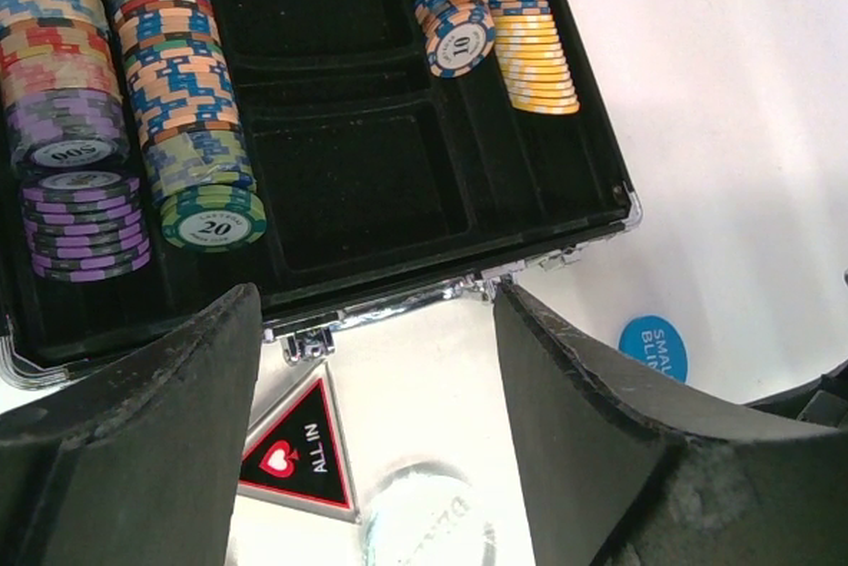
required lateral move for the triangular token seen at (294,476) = left
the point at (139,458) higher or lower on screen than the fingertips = lower
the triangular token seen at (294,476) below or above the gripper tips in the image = below
